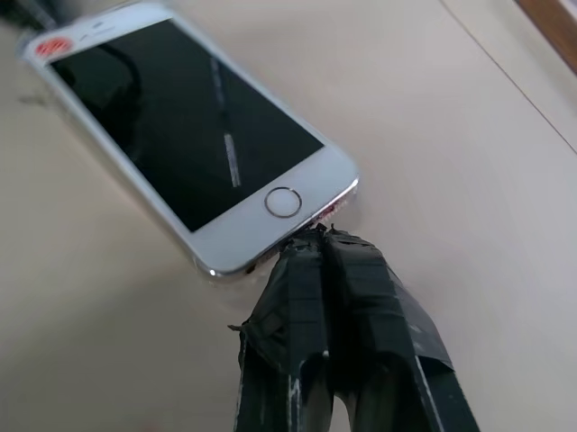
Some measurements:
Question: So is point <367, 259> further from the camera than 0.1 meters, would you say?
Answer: No.

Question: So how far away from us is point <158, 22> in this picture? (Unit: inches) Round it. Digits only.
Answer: 5

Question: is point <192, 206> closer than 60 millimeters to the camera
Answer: No.

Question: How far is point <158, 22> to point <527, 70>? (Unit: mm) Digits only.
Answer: 194

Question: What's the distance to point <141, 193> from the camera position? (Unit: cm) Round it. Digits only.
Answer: 10

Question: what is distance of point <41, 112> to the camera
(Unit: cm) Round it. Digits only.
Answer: 11

